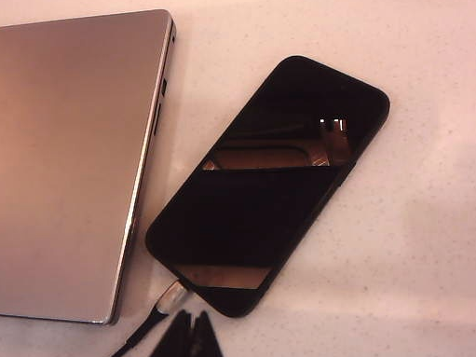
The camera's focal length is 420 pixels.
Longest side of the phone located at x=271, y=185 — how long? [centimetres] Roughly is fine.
Around 16 cm, longest side.

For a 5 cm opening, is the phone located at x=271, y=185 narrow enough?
no

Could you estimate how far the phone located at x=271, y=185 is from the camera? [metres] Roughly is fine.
About 0.25 m.

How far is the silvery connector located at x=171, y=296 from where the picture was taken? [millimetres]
244 mm, roughly.

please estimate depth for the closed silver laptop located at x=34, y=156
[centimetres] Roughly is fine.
Maybe 29 cm.

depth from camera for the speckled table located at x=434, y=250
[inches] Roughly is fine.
The speckled table located at x=434, y=250 sits about 9 in away.

